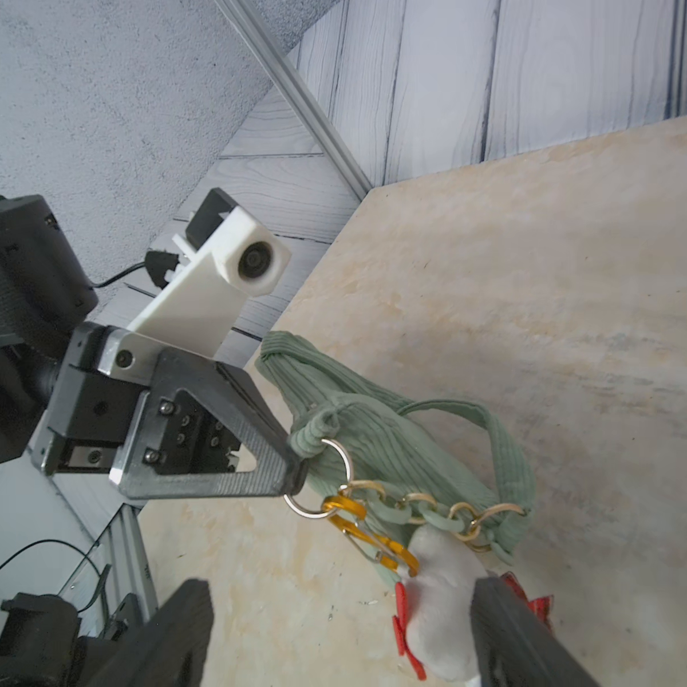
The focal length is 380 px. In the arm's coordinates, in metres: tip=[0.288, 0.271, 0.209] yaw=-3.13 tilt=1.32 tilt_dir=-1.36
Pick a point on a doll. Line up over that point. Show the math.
Doll: pixel (441, 601)
Where the gripper would land: (464, 645)
Error right in the image ≈ -0.005 m
Error up in the image ≈ 0.013 m
Image right, in the arm's axes = (cos(yaw), sin(yaw)) = (cos(-3.13), sin(-3.13)) = (-1.000, -0.012)
Image up, in the arm's axes = (-sin(yaw), cos(yaw)) = (0.012, -1.000)
Move = error right * image right + error up * image up = -0.005 * (-1.000, -0.012) + 0.013 * (0.012, -1.000) = (0.005, -0.013) m
Goal = tip + move = (0.288, 0.271) + (0.005, -0.013) = (0.293, 0.258) m
Length of the move = sqrt(0.005^2 + (-0.013)^2) = 0.014 m
Lined up before the move (within 0.02 m)? 0.014 < 0.02, so yes
